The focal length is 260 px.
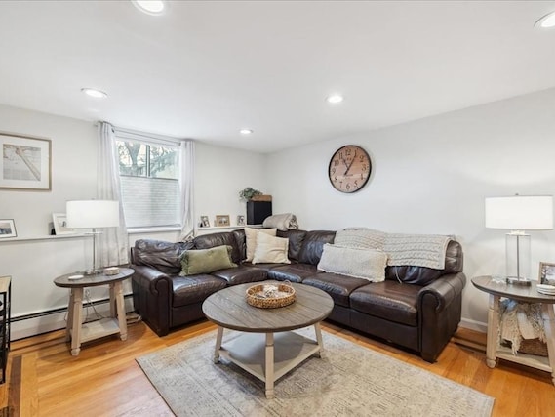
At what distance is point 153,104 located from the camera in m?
2.64

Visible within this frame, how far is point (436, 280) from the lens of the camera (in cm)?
235

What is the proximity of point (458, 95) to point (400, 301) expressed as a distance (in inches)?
77.0

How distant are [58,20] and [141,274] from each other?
87.6 inches

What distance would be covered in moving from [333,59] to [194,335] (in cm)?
276

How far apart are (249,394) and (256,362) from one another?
0.20 meters

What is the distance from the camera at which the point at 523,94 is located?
2.31 m

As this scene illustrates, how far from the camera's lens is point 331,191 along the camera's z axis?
12.9 ft

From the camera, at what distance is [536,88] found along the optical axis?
219 centimetres

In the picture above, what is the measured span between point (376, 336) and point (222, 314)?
1.53 meters

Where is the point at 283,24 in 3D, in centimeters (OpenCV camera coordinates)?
(4, -103, 147)

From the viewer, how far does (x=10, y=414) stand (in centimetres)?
171

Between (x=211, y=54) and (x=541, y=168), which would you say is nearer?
(x=211, y=54)

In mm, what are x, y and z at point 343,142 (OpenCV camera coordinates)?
(973, -962, 3748)

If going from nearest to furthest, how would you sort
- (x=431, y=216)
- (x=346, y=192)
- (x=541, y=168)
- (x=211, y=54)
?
(x=211, y=54), (x=541, y=168), (x=431, y=216), (x=346, y=192)

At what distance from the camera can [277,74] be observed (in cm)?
203

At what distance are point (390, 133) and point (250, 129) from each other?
1803 millimetres

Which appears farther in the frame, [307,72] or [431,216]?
[431,216]

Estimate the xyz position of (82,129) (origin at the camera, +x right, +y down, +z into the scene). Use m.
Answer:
(-2.24, -0.91, 3.14)

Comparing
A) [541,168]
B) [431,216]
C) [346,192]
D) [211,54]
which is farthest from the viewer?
[346,192]

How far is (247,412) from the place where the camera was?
1627 millimetres

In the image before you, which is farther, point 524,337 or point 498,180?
point 498,180

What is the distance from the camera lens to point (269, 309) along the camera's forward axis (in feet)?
6.38
